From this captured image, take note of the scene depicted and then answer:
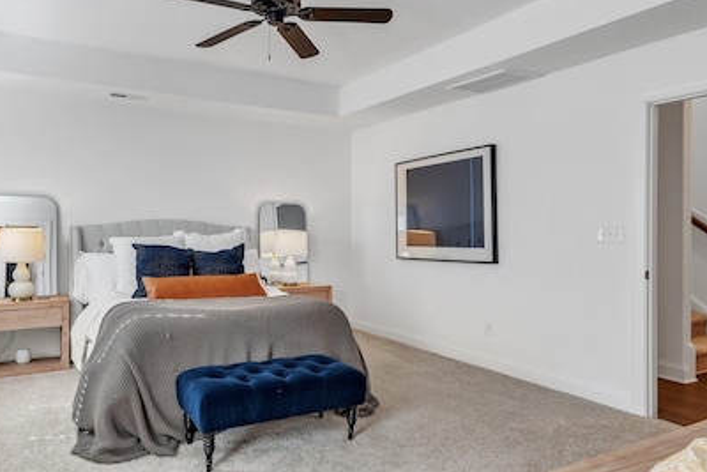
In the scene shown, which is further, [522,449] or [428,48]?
[428,48]

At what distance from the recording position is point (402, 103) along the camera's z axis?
4.95m

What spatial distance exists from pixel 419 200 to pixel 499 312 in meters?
1.29

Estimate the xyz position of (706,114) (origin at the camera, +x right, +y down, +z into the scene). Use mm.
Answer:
(3144, -1112, 5414)

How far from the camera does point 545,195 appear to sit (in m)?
4.28

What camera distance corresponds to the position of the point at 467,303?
4.91 metres

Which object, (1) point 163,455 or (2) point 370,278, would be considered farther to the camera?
(2) point 370,278

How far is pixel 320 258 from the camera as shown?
235 inches

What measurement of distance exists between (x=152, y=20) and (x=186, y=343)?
2249mm

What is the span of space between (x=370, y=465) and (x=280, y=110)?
11.0ft

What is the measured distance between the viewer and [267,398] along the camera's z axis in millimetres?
2573

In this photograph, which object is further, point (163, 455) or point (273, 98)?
point (273, 98)

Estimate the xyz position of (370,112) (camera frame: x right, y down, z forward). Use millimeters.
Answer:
(134, -1193, 5233)

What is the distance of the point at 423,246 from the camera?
528 centimetres

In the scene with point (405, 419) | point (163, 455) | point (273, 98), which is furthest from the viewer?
point (273, 98)

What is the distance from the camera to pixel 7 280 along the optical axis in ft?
13.3

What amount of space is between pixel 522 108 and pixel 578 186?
784 millimetres

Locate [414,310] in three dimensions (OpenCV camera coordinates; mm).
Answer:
(566, 731, 5443)

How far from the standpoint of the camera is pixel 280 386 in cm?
264

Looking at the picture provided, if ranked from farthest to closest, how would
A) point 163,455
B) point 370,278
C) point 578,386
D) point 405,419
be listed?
point 370,278 > point 578,386 > point 405,419 > point 163,455

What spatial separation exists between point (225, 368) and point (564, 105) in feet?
9.94

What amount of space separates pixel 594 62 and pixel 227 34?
2.51 m

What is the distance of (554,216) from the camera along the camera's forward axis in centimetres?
422
